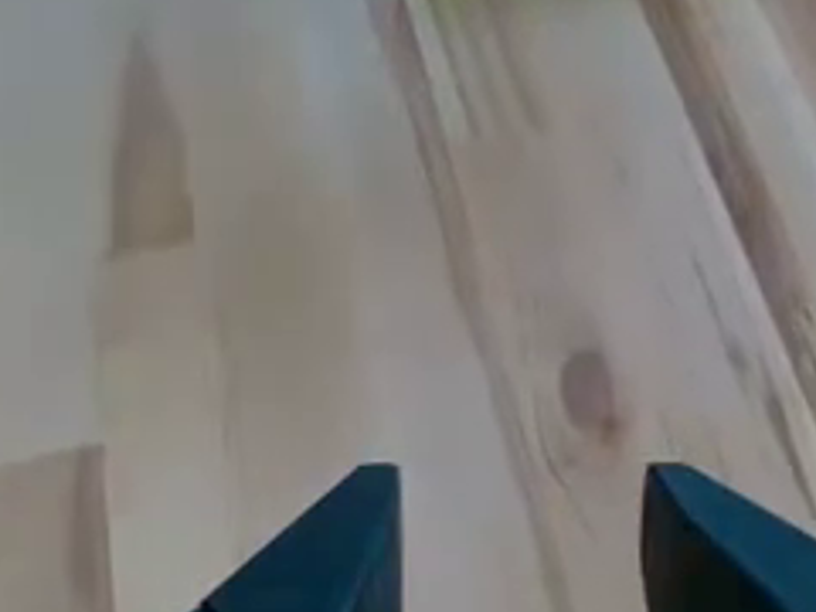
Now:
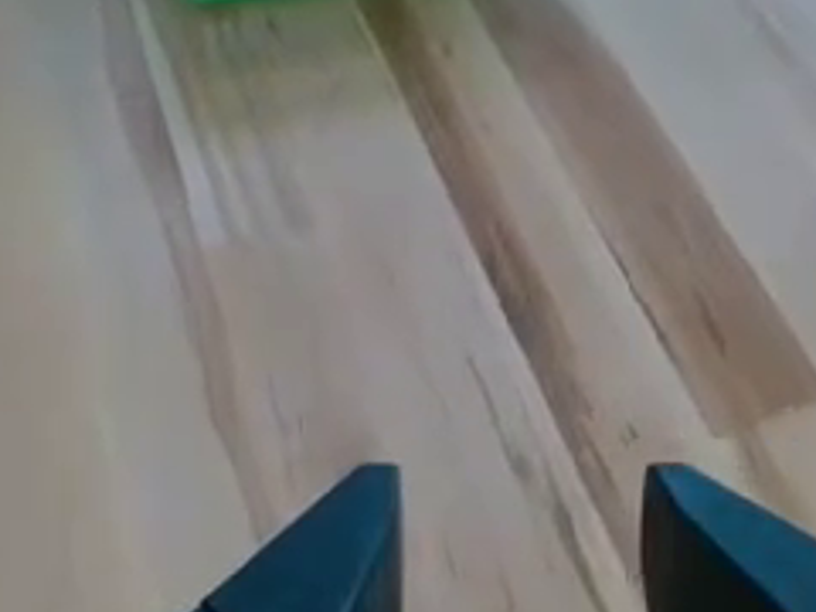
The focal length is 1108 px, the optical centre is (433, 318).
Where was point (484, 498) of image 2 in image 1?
[702, 386]
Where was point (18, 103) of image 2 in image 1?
out of view
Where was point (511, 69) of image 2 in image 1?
out of view
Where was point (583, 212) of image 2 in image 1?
[811, 118]
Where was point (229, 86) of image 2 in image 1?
out of view
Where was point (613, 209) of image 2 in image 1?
out of view
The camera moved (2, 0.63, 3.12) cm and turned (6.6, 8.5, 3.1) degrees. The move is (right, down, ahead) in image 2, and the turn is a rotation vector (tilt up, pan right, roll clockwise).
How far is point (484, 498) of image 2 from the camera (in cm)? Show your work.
In image 1: (702, 386)
Lens distortion: small
Corrected for the turn = (702, 386) rotated by (-6.6, -8.5, -3.1) degrees = (542, 502)
Shift in x = 542 - 484 = 58 px
Pixels from centre = 542 - 433 = 109 px
Depth = (focal length · move right - pixels from centre · move ahead) / shift = (1108 · 2 - 109 · 3.12) / 58 = (2216 - 340.08) / 58 = 1875.92 / 58 = 32.3 cm
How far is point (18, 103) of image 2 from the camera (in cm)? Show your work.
In image 1: out of view, so can't triangulate
Depth ≈ 41.0 cm
